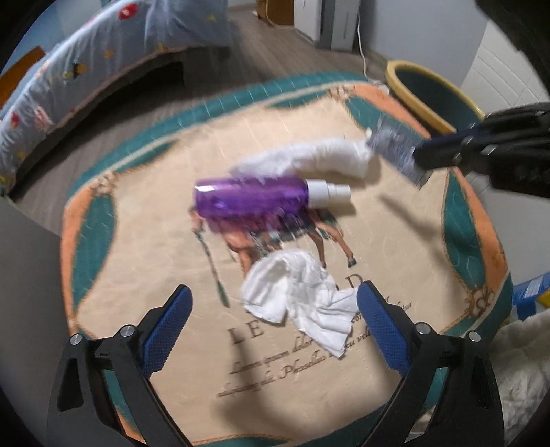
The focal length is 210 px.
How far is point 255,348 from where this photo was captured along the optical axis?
0.138 m

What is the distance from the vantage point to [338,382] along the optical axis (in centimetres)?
12.2

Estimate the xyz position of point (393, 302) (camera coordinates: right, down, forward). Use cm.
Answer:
(9.5, 6.1, 14.4)

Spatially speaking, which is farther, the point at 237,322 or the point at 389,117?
the point at 389,117

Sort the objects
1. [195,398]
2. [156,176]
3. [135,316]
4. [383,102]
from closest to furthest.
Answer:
[195,398]
[135,316]
[156,176]
[383,102]

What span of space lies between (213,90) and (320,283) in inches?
30.85

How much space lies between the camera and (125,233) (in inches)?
6.94

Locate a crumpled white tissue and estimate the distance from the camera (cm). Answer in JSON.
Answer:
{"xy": [303, 292], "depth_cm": 14.3}

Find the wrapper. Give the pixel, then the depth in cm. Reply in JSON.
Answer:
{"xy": [395, 151], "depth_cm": 13.3}

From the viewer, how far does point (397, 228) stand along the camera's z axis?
0.168 meters

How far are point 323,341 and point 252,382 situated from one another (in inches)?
2.45

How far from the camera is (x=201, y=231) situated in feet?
0.580

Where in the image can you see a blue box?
(529, 295)

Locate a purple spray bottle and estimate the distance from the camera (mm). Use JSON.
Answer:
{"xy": [254, 199], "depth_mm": 157}

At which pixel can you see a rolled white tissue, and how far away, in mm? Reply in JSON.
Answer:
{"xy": [309, 159], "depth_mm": 174}

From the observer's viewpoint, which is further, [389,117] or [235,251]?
[389,117]

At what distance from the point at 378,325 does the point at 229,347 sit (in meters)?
0.110

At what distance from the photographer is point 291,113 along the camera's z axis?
22.1 centimetres

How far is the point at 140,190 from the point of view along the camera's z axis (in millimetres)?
193

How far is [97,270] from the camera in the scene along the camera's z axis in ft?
0.525

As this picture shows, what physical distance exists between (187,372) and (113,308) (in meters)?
0.093

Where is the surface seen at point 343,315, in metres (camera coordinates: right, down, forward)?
(0.049, 0.063, 0.137)
